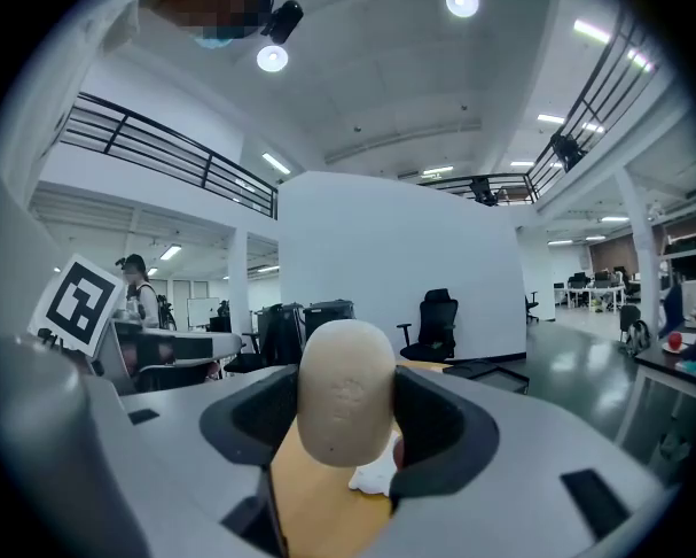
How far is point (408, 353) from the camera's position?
1.716m

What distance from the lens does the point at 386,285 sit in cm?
234.2

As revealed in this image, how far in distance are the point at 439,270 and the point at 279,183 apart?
358.7 centimetres

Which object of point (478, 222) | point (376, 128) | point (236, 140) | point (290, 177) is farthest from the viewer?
point (290, 177)

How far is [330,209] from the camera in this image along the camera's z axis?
270.3 cm

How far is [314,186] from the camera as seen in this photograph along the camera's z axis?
2845mm

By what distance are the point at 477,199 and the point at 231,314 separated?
18.438 ft

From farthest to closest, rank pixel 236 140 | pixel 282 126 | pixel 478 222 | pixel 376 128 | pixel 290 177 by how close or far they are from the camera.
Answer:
pixel 290 177, pixel 376 128, pixel 282 126, pixel 236 140, pixel 478 222

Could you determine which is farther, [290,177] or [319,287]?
[290,177]

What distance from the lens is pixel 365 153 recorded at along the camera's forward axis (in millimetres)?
5045

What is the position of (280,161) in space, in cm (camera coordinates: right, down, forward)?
(-199.6, -345.4, 436.8)

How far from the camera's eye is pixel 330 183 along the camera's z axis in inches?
107.72

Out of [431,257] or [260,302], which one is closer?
[431,257]

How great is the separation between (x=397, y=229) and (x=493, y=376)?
215.7cm

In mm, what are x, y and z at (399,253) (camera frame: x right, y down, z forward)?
(706, -355, 2305)

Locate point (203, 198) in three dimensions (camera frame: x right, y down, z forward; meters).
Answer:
(-1.973, -1.106, 1.854)

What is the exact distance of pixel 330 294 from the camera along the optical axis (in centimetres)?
262.2

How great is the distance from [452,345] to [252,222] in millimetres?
3280

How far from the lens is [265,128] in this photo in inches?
114.76

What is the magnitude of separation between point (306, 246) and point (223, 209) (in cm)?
140.5

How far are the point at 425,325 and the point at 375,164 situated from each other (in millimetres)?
5932

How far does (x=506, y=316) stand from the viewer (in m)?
1.763

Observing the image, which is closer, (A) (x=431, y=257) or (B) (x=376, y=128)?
(A) (x=431, y=257)
